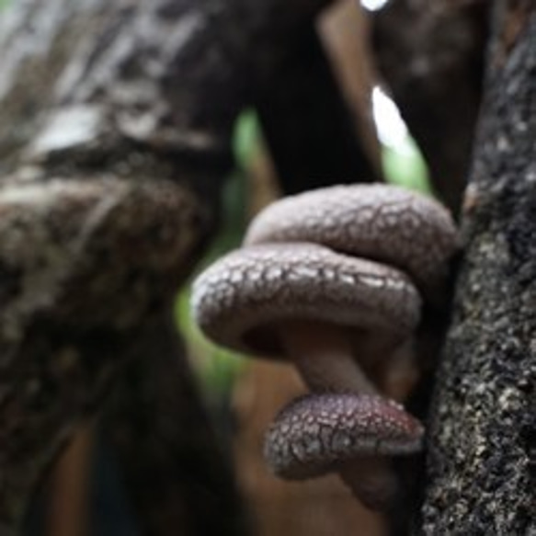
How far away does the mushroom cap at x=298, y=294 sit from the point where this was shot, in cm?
The distance from the camera to the mushroom cap at x=298, y=294 is 36 cm.
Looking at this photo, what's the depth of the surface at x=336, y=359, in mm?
The camera is separated from the surface at x=336, y=359 by 379 mm.
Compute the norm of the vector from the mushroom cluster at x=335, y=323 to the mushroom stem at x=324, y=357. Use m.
The direct distance between the mushroom cluster at x=335, y=323 and the mushroom stem at x=324, y=357 works out to 0.01 m.
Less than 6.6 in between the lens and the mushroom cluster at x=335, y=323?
No.
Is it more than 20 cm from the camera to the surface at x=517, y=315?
Yes.
